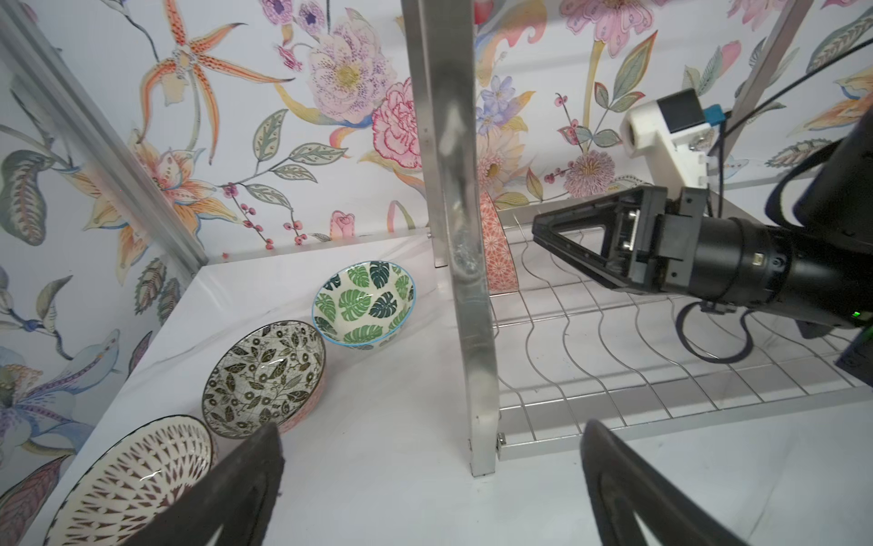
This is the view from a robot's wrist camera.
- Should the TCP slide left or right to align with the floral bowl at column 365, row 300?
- Left.
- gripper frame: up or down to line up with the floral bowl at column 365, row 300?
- Down.
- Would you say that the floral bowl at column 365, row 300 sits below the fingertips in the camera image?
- No.
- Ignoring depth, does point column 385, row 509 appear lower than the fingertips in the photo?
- Yes.
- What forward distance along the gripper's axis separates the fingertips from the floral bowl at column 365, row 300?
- Approximately 28.5 centimetres.
